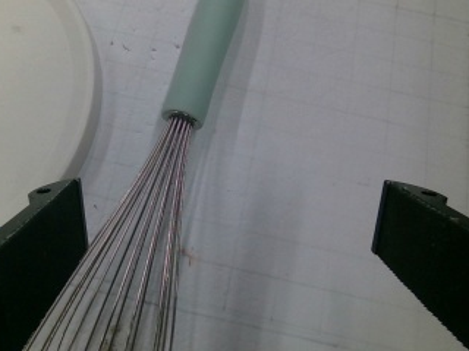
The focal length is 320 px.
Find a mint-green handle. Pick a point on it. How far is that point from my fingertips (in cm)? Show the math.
Where the fingertips would meet: at (225, 196), depth ≈ 11.4 cm
Mint-green handle: at (197, 79), depth ≈ 15.7 cm
Forward = object depth - fingertip depth = 15.7 - 11.4 = 4.3 cm
Right of the fingertips ≈ -1.0 cm
Down from the fingertips ≈ -5.5 cm
Total distance = √(forward² + right² + down²) = √(4.3² + (-1.0)² + (-5.5)²) = 7.1 cm
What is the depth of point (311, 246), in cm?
16.3
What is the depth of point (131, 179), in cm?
16.9
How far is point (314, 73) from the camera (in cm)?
18.7
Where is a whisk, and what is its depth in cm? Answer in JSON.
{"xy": [112, 312], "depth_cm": 15.2}
